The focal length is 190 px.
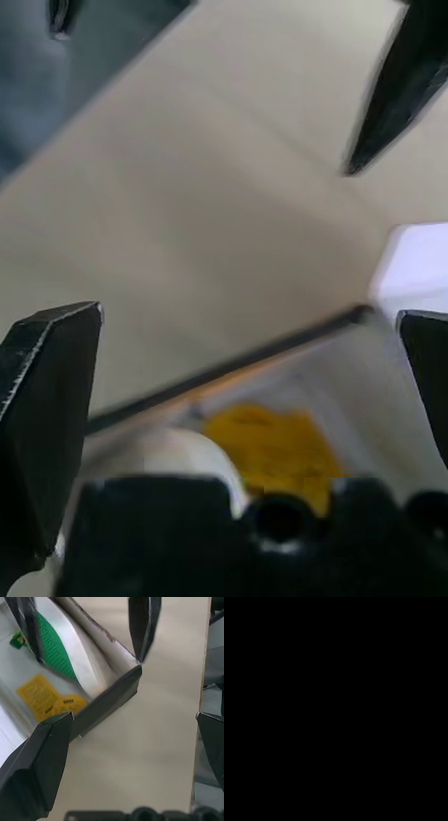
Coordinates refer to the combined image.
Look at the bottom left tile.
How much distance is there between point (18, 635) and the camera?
22.0cm

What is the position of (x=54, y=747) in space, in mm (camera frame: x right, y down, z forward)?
(-24, 16, 76)

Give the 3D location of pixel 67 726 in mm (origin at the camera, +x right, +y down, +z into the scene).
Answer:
(-22, 9, 93)

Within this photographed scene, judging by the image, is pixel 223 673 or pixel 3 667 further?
pixel 223 673

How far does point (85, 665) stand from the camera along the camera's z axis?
17.1 centimetres

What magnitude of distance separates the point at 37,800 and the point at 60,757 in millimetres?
19

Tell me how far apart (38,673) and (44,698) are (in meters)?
0.031

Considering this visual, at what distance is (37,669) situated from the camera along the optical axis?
21.1 cm

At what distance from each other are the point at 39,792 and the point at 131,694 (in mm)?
149

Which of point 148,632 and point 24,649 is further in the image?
point 24,649

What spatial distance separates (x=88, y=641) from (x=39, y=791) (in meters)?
0.148

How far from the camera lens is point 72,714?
0.104 m

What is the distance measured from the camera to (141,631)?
114 millimetres

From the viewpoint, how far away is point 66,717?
9.3 cm

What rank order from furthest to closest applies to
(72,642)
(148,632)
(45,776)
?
(72,642), (148,632), (45,776)

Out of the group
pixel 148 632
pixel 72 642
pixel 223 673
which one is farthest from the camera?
pixel 223 673

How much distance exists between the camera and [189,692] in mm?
207

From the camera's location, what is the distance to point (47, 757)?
0.070 metres

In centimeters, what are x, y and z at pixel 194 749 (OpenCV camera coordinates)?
(8.9, 4.4, 19.2)

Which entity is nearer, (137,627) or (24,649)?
(137,627)

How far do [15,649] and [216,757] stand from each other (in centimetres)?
22.9

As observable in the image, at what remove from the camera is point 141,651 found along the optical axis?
0.118 m

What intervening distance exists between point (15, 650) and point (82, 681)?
0.340 feet
